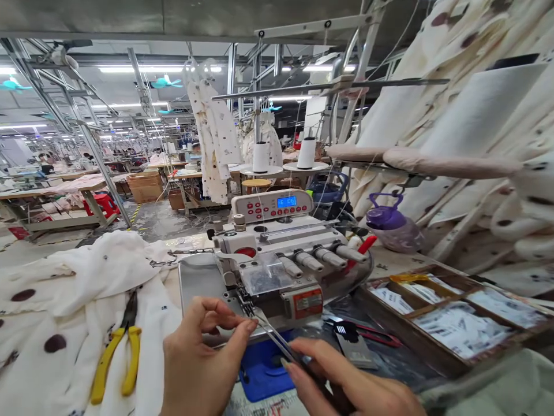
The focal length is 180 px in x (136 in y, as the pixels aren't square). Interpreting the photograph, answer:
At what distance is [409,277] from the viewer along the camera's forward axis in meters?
0.445

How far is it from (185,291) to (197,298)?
16.7cm

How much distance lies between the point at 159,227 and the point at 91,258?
72.89 inches

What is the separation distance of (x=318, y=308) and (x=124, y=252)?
0.423m

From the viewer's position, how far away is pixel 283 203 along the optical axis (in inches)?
14.03

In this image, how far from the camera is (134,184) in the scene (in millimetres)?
2632

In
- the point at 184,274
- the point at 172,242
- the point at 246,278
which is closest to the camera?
the point at 246,278

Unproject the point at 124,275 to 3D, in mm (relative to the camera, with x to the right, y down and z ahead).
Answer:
(-316, 193, 310)

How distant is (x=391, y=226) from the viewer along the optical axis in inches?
20.89

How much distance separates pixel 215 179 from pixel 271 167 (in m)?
0.855

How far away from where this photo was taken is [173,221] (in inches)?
77.90

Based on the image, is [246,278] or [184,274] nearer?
[246,278]

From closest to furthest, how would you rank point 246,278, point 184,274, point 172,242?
1. point 246,278
2. point 184,274
3. point 172,242

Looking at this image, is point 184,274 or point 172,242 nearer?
point 184,274

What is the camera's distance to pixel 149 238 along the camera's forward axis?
1.747 m

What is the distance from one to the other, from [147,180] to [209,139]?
7.433 ft

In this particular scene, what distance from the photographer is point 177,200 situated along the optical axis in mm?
2066

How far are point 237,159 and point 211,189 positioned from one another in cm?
35.1

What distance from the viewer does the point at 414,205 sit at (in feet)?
2.179

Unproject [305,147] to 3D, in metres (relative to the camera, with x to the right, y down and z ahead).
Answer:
(0.077, -0.229, 0.564)

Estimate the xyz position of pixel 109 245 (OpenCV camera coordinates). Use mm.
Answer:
(-384, 120, 330)

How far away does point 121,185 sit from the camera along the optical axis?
3184mm
